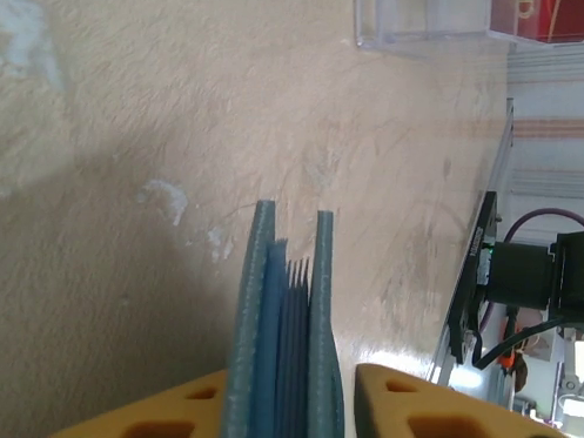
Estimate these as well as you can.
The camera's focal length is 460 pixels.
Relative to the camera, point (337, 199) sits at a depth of 17.8 centimetres.
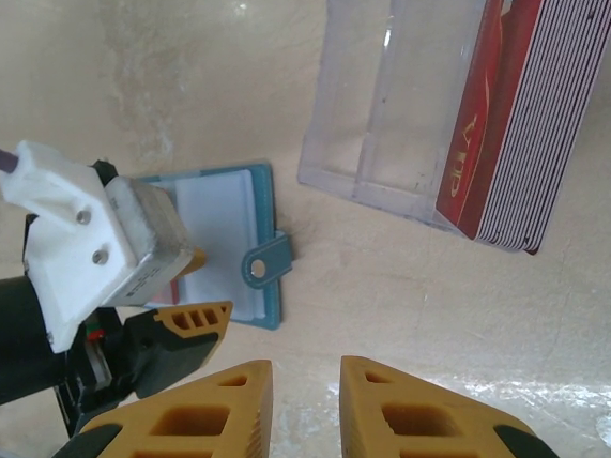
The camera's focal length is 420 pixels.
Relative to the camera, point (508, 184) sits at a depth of 11.8 centimetres.
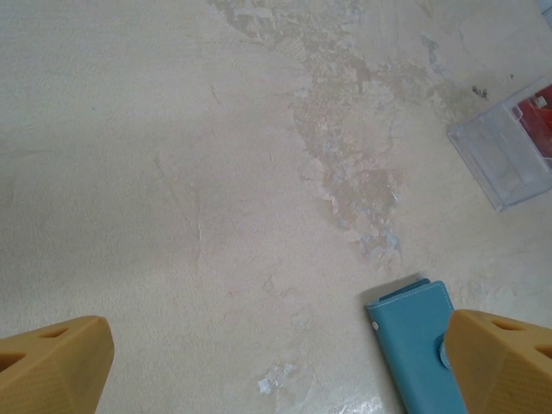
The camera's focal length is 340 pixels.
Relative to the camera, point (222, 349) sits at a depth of 20.8 centimetres.
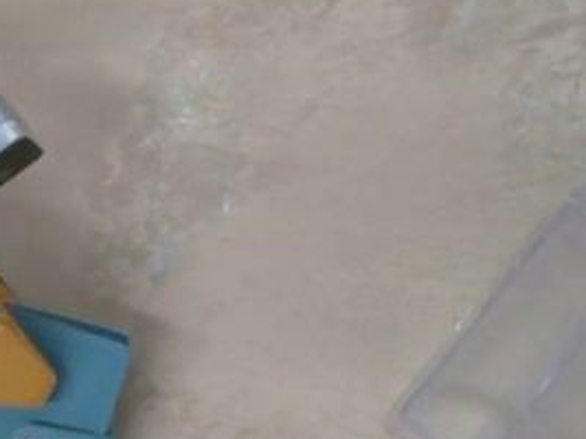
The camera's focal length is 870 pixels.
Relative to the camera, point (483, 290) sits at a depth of 35.2 centimetres.
